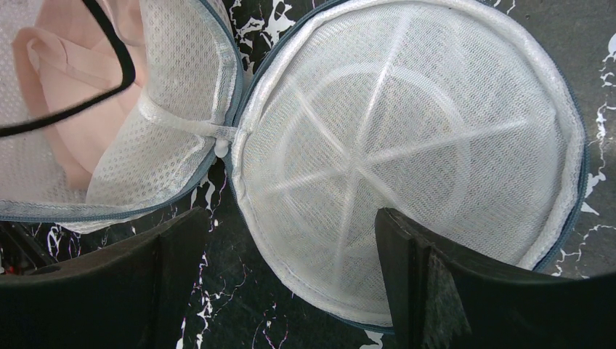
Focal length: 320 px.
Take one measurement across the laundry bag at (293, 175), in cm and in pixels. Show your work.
Physical size ~ 14.1 cm
Opposite edges: (293, 26), (293, 291)
Size in pixels = 291 - 26 = 265 px
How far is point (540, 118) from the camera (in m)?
0.12
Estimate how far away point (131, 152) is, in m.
0.15
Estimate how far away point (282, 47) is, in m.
0.17
